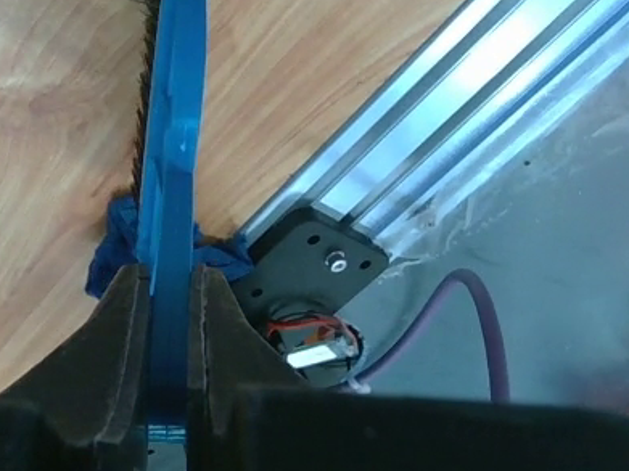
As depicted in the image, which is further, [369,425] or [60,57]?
[60,57]

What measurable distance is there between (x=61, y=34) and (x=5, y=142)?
0.161 feet

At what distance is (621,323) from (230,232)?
319mm

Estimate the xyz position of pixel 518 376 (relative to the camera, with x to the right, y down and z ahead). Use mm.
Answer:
(138, 98, 527)

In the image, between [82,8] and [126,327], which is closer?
[126,327]

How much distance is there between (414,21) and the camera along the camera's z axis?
0.907 ft

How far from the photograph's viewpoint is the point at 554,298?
1.517 ft

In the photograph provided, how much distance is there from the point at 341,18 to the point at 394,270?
15.8cm

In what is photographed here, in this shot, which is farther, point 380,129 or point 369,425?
point 380,129

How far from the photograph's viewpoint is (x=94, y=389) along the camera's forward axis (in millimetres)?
77

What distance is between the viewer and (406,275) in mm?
389

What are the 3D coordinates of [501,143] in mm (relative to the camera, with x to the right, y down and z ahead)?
(83, -43, 341)

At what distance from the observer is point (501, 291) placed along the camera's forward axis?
43.4 cm

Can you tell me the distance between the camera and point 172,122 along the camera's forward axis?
0.121 meters

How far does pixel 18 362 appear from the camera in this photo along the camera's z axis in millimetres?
329

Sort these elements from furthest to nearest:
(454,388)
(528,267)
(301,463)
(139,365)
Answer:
1. (454,388)
2. (528,267)
3. (139,365)
4. (301,463)

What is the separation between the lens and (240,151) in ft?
0.947

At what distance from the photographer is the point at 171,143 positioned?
0.121 metres

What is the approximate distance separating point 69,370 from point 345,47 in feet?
0.698

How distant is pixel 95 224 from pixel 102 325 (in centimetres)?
19.6

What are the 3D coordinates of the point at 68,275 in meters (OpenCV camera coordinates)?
(-0.112, 0.019, 0.301)

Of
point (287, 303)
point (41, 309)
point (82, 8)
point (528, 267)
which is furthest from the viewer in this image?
point (528, 267)

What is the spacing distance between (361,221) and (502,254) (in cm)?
9.9
